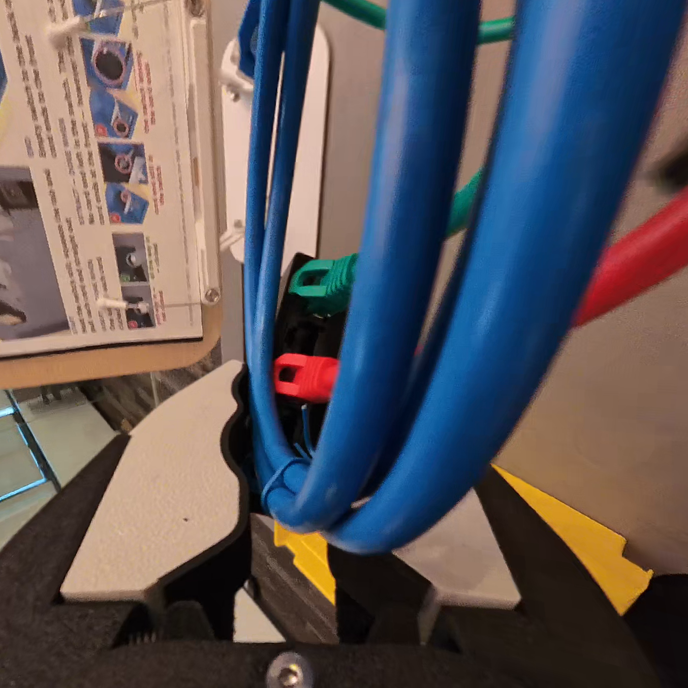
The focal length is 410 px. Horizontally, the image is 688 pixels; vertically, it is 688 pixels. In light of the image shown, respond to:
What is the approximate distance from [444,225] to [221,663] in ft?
0.19

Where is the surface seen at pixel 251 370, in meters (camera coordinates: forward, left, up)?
(0.109, 0.026, -0.008)

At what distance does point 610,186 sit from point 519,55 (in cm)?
1.3

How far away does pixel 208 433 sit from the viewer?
89 millimetres

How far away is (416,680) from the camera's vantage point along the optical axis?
0.151 feet

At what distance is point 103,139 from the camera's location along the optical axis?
293 mm

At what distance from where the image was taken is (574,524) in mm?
316

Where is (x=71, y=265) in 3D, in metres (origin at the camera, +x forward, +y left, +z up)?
(0.310, 0.218, 0.060)

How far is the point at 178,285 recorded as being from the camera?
35.2 centimetres

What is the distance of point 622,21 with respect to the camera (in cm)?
3.5

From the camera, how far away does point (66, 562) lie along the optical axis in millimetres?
57

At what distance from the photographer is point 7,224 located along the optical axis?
0.924 ft

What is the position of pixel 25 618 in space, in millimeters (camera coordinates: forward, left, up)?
(49, 45, -39)

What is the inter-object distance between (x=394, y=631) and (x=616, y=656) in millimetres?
30

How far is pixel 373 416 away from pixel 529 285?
0.86 inches

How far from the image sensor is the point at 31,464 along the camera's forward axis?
12.177ft

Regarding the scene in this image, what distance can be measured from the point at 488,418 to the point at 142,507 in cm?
6.2

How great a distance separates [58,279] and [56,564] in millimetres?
324
